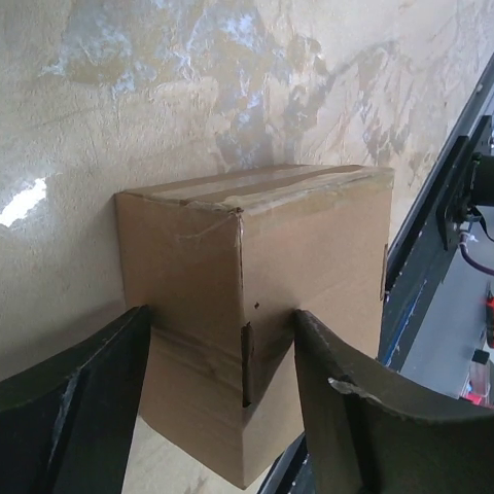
lateral move to align with the box at (225, 252): right 0.003 m
